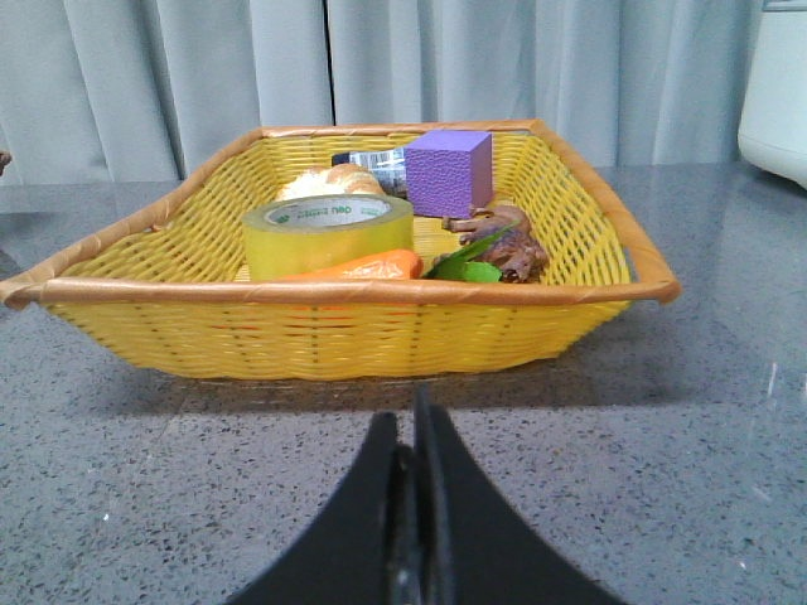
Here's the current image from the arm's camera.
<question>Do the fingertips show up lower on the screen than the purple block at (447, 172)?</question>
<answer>Yes.</answer>
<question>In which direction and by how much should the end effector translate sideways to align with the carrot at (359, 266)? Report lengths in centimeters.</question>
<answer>That's 2.6 centimeters left.</answer>
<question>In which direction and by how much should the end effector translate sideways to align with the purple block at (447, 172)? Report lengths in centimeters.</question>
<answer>That's 3.3 centimeters right.</answer>
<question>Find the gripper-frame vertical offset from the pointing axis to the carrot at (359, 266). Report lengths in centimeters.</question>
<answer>It's 3.6 centimeters down in the gripper's frame.</answer>
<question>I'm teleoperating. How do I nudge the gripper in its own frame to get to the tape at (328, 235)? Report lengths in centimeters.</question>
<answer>It's 4.5 centimeters left, 2.5 centimeters down and 24.4 centimeters forward.</answer>
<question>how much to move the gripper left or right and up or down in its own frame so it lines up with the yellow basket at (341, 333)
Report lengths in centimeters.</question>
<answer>It's 3.1 centimeters left and 4.7 centimeters down.</answer>
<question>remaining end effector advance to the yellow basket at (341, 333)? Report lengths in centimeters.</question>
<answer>Looks like 15.8 centimeters.</answer>
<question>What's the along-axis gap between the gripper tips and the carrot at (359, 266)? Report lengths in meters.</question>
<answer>The carrot at (359, 266): 0.220 meters.</answer>
